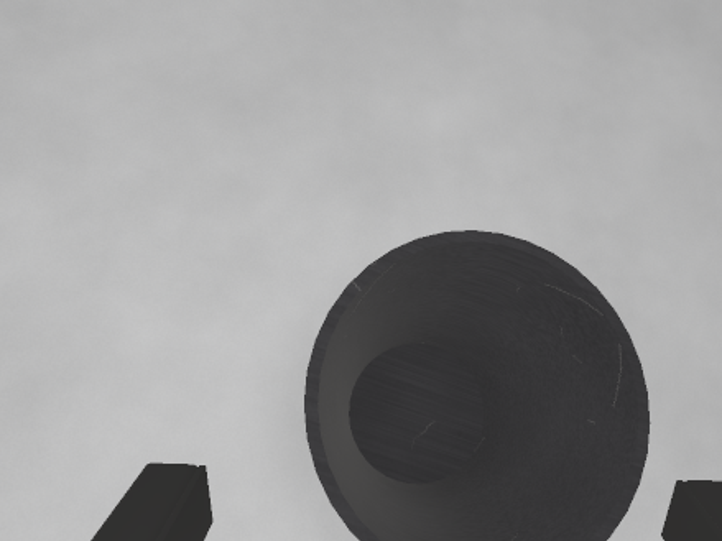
In camera coordinates, the cup located at (477, 413) has a depth of 19 centimetres.
The camera sees pixel (563, 112) at a depth of 24 centimetres.
The depth at pixel (518, 226) is 22 centimetres.
The depth at pixel (581, 10) is 26 centimetres.
Pixel (604, 221) appears at a camera distance of 23 centimetres.
Pixel (638, 102) lies at a distance from the cup located at (477, 413) of about 18 centimetres.
The Euclidean distance from pixel (563, 112) to pixel (604, 221) measures 6 centimetres.
The direct distance between pixel (407, 536) and pixel (140, 415) works out to 11 centimetres.
